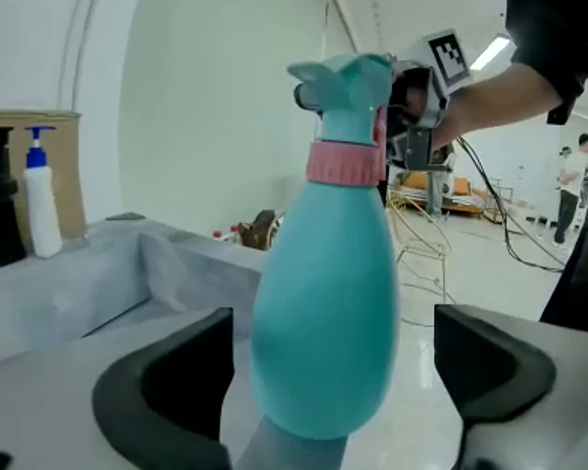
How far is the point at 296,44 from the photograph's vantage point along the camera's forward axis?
1252 mm

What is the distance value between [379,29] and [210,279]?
13.056 feet

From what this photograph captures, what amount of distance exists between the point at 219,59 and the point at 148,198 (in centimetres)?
62.2

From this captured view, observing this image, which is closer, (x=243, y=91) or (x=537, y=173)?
(x=243, y=91)

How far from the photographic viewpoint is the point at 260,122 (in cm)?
117.5

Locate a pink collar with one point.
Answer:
[344,163]

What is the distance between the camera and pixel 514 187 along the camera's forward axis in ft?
8.34

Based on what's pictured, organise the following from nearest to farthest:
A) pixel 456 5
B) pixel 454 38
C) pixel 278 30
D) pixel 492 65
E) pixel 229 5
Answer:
pixel 454 38 < pixel 229 5 < pixel 278 30 < pixel 456 5 < pixel 492 65

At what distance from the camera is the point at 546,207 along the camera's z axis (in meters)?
2.20

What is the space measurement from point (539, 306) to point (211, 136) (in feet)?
8.29

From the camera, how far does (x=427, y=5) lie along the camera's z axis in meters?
1.55

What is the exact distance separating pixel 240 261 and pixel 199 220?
73.4 centimetres

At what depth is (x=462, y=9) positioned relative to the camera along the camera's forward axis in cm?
137.1

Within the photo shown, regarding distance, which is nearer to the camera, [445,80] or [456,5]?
[445,80]

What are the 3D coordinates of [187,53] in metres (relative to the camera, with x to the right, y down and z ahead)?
(-0.416, -0.625, 0.649)

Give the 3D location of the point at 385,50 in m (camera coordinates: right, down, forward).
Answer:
(1.526, -3.305, 3.021)

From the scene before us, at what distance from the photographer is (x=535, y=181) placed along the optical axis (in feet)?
7.45

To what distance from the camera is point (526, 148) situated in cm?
229.0
